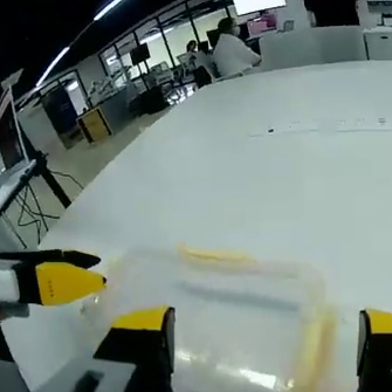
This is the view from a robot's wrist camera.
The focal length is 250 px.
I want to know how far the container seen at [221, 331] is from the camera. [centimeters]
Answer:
19.6cm
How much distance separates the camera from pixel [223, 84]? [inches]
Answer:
39.1in
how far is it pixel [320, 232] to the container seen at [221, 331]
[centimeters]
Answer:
14.1cm
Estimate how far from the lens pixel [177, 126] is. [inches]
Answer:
28.4in
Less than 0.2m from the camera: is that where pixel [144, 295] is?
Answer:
no
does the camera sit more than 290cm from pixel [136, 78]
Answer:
yes
